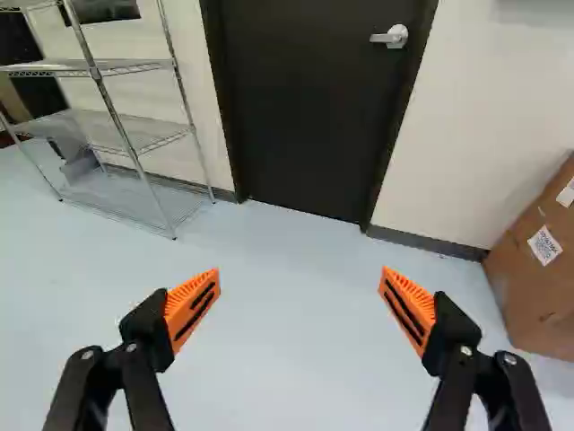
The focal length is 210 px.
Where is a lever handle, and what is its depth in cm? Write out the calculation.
Position in the image: (394, 37)
Opposite edges: (370, 36), (407, 36)
Span in pixels = 407 - 370 = 37 px
Physical span ≈ 13.9 cm
Distance from the camera = focal length × physical span / span in pixels = 210 × 13.9 / 37 = 78.9 cm
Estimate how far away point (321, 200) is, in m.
1.431
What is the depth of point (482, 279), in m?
1.123
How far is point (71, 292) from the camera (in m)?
1.045
